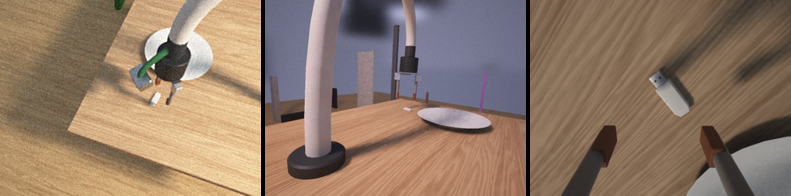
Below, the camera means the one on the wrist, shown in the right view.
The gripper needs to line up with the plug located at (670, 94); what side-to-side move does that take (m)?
0.011 m to the right
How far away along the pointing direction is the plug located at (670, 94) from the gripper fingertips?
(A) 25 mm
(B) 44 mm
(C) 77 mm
(B)
